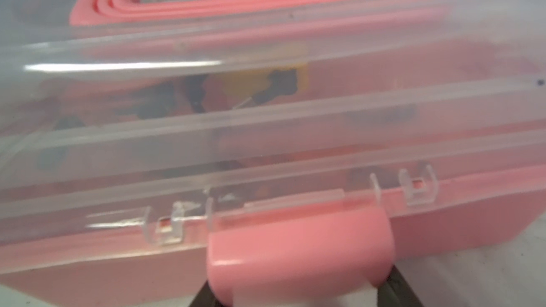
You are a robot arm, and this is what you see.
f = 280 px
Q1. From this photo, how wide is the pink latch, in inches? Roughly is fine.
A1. 1 inch.

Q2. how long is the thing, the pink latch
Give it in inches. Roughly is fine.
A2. 2 inches.

